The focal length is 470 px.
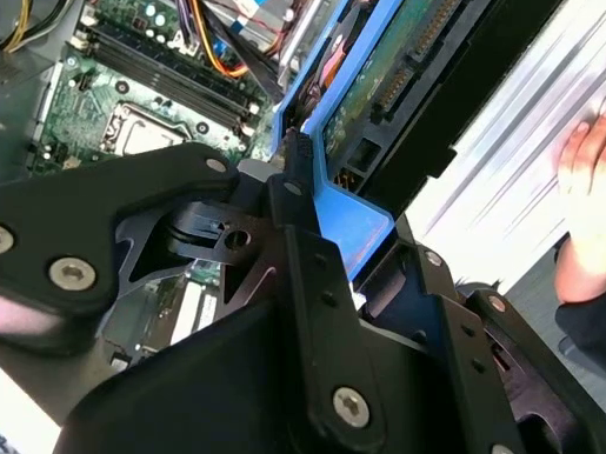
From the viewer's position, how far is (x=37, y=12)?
363mm

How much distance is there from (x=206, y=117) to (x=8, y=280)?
1.173ft

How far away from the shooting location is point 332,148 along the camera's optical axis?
148 millimetres

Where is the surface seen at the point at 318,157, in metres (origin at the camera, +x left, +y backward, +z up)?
(-0.005, -0.147, 0.022)

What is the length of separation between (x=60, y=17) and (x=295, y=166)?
0.33m

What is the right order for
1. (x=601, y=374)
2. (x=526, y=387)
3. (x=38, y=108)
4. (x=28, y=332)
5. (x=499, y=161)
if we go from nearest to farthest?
(x=28, y=332) < (x=526, y=387) < (x=38, y=108) < (x=499, y=161) < (x=601, y=374)

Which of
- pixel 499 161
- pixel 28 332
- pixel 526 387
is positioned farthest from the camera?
pixel 499 161

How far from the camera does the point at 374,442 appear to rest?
0.06 m

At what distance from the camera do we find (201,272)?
0.50 m

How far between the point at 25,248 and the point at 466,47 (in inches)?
4.22

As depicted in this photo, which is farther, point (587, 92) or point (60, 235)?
point (587, 92)

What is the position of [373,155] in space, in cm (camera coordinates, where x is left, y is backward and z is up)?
(-2.1, -13.6, 2.1)

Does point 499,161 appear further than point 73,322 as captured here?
Yes

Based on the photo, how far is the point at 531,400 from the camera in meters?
0.10

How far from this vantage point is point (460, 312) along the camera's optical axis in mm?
102

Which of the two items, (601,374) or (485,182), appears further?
(601,374)

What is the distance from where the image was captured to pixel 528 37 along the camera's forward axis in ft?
0.37

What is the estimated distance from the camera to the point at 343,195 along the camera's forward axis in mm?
133

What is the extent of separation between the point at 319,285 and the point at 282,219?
0.02 m

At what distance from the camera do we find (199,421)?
6.2 centimetres

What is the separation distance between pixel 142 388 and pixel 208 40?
0.32 m

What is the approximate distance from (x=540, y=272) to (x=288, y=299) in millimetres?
1690

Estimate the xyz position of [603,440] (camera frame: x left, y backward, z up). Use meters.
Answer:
(-0.057, -0.090, -0.041)
